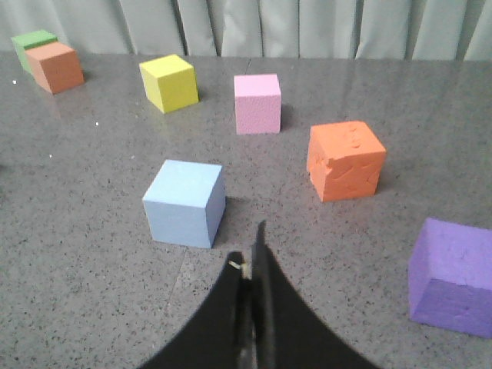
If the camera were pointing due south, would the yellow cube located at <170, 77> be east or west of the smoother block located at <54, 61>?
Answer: west
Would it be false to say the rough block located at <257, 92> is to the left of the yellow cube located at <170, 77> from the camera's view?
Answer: yes
